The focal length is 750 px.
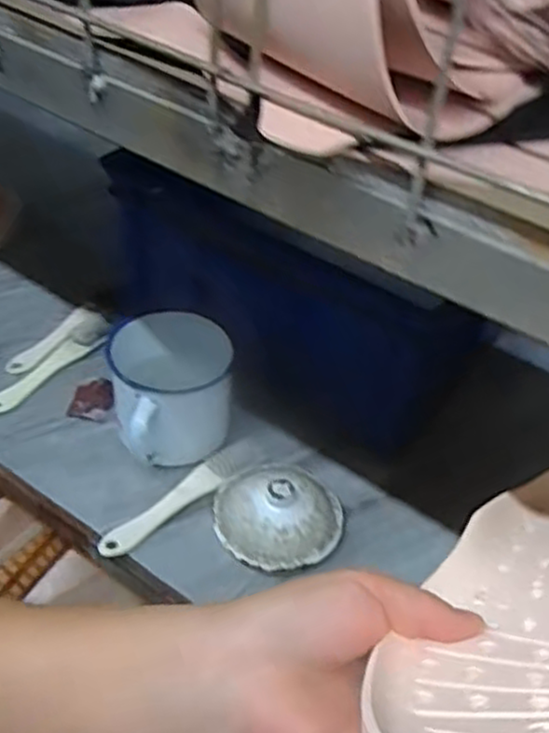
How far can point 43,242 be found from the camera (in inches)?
34.08

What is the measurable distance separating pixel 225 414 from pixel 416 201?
1.521 ft

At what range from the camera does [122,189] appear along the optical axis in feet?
2.335

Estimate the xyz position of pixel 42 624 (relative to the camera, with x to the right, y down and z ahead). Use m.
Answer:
(-0.098, 0.109, 0.313)

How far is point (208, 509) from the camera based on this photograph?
612 millimetres

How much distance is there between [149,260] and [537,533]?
471mm

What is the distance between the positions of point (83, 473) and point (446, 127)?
0.480m

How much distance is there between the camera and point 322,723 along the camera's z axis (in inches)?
10.57

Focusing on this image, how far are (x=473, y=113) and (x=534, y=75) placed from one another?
61mm

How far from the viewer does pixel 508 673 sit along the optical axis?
27.1 cm

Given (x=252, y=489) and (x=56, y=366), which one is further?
(x=56, y=366)

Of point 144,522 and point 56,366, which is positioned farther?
point 56,366

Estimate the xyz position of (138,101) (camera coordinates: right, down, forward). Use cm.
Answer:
(-5.5, -10.8, 31.1)

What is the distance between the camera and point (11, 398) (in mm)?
698

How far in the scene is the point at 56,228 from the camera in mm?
854

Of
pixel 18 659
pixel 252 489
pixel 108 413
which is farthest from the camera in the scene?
pixel 108 413

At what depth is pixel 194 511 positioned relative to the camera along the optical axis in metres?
0.609

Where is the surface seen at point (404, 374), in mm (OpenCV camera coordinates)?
(130, 8, 746)

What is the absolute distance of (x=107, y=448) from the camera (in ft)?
2.176

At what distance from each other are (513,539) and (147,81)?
0.916 ft

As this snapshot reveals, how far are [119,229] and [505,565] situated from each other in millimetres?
540

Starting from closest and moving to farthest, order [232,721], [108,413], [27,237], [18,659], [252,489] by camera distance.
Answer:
[232,721] < [18,659] < [252,489] < [108,413] < [27,237]

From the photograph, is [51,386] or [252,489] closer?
[252,489]
